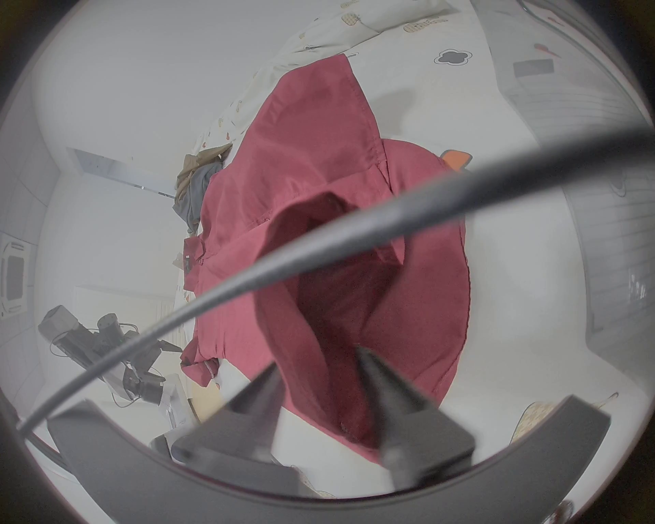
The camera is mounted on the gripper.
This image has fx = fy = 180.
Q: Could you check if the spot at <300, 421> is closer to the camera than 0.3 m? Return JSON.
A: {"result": true}
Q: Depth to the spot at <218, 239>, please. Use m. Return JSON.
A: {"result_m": 0.374}
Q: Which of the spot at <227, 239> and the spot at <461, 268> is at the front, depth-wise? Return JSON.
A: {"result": "spot at <461, 268>"}
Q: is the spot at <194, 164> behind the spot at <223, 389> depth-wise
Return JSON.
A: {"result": true}
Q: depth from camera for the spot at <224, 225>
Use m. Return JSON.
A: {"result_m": 0.325}
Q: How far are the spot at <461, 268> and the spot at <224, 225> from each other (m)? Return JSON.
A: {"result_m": 0.382}
